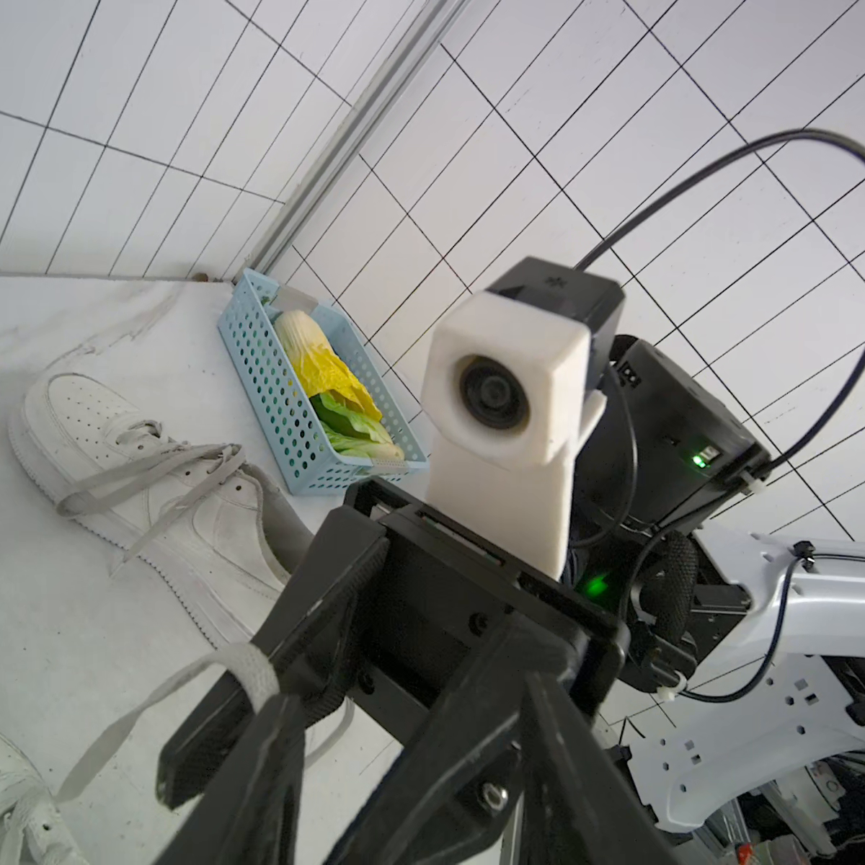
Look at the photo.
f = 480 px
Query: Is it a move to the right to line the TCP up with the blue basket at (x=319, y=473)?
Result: no
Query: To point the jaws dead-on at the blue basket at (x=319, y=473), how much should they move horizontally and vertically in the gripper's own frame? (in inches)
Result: left: 2.7 inches, down: 7.1 inches
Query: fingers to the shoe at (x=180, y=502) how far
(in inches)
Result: approx. 10.9 inches
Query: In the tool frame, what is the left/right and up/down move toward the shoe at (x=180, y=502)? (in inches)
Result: left: 5.5 inches, down: 4.0 inches
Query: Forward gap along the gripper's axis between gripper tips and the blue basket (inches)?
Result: approx. 15.1 inches
